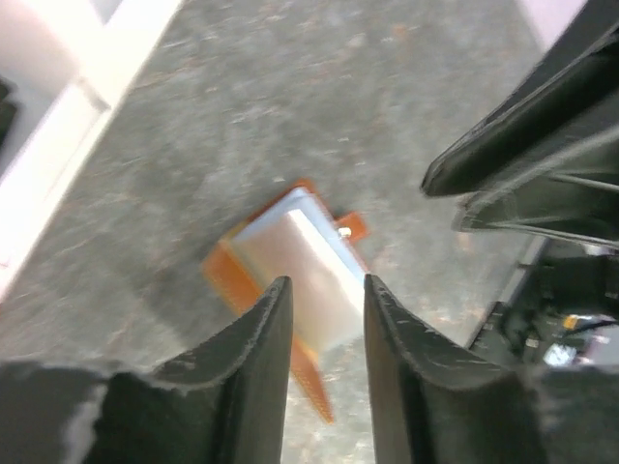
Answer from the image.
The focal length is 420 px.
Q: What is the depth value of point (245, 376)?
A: Around 6.8 cm.
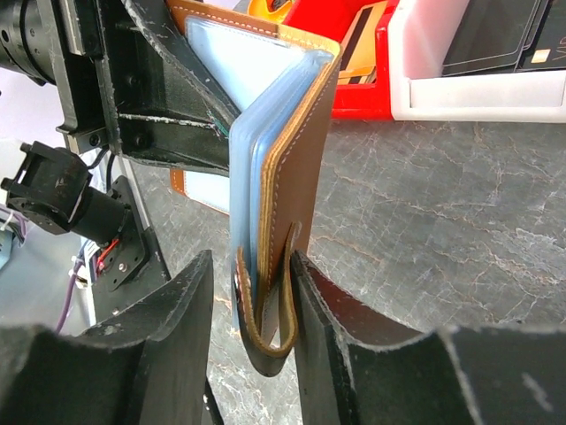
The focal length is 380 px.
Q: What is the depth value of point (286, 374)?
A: Around 28.3 cm.
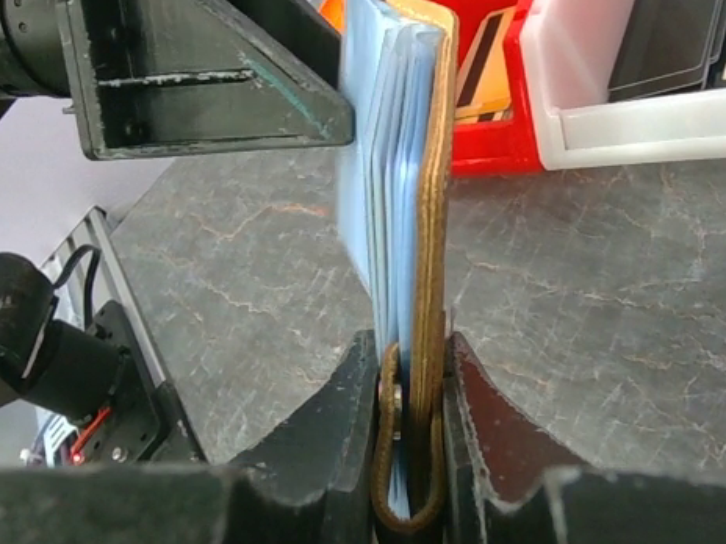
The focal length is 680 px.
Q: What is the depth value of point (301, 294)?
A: Around 46.3 cm.
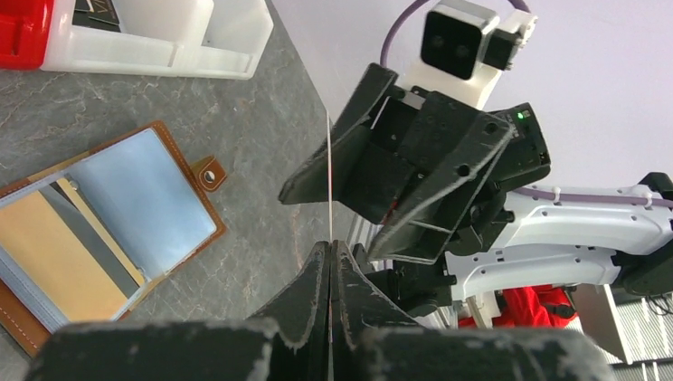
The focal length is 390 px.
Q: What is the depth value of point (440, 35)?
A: Around 26.3 cm.
